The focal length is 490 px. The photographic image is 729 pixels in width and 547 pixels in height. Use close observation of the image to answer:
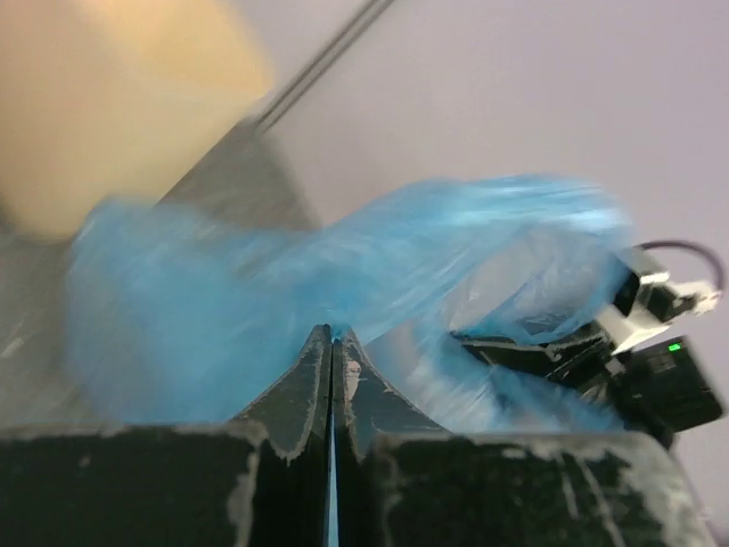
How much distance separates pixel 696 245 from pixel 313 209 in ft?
2.092

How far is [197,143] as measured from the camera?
19.28 inches

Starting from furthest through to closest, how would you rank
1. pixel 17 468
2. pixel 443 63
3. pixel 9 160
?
1. pixel 443 63
2. pixel 9 160
3. pixel 17 468

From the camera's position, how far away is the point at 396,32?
2.863 ft

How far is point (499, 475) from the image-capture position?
0.102 ft

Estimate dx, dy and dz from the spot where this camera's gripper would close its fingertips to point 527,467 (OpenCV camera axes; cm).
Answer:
(2.0, -0.7, -11.7)

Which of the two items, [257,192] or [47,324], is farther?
[257,192]

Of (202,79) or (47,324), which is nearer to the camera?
(47,324)

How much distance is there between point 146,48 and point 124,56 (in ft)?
0.765

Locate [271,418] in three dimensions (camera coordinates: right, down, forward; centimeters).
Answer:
(-1.5, 2.4, 8.1)

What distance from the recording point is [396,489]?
1.24 inches

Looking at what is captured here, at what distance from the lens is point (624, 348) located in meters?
0.375

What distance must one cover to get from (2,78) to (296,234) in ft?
1.852

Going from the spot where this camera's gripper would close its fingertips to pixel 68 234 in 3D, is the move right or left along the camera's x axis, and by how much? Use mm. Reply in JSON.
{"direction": "left", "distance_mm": 313}

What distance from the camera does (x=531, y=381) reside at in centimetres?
37.7

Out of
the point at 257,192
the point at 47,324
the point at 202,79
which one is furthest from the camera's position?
the point at 257,192

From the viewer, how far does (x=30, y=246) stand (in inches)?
20.42

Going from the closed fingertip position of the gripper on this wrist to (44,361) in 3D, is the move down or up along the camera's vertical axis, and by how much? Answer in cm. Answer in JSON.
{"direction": "down", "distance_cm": 6.9}

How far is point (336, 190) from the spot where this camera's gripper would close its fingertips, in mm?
833

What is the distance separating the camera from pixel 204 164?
32.76 inches

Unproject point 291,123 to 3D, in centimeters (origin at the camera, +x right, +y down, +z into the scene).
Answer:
(-15.1, -30.6, 99.8)

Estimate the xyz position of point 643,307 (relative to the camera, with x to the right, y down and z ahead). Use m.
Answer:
(0.203, 0.025, 0.368)

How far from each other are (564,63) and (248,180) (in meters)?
0.557

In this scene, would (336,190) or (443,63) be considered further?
(336,190)

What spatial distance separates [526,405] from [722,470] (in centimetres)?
53.6

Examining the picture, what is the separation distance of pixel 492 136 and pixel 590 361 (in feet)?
1.728

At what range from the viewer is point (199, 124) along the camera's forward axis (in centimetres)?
45.3
